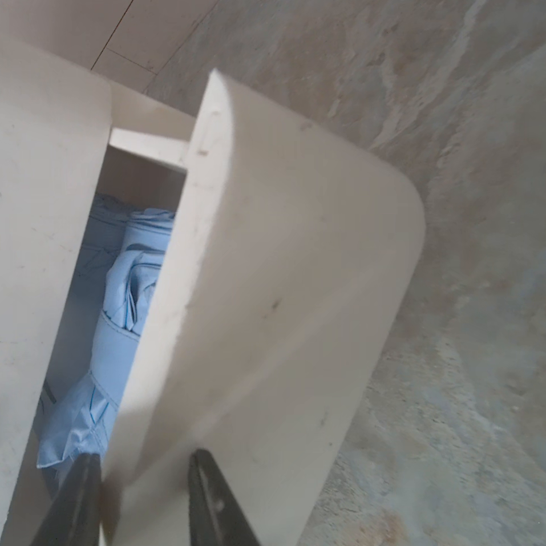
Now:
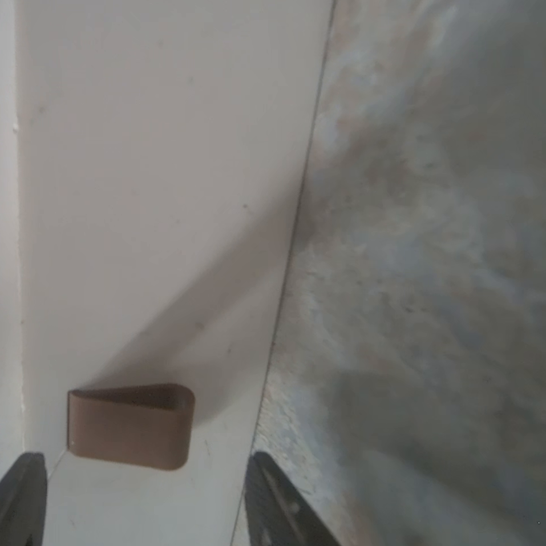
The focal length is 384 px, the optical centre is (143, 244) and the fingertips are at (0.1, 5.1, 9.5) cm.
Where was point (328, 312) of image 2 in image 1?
[380, 411]
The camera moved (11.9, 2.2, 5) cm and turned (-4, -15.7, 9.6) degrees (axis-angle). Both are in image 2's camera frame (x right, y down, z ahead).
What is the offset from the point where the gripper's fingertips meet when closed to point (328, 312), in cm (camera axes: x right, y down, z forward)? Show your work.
In image 1: (380, 411)
Lens distortion: small
Without the rotation = (380, 411) rotated by (4, 15.7, -9.6) degrees = (581, 358)
Shift in x = 581 - 328 = 253 px
Pixels from centre = 581 - 143 = 438 px
Depth = (focal length * move right - pixels from centre * move ahead) / shift = (384 * 11.9 - 438 * 5) / 253 = (4569.6 - 2190) / 253 = 2379.6 / 253 = 9.4 cm
Right of the camera: about 4.6 cm
Down from the camera: about 1.5 cm
From the fingertips = (right, down, depth) - fingertips = (4.6, 1.5, 9.4) - (0.1, 5.1, 9.5) = (4.5, -3.6, -0.1) cm
Between the fingers? no
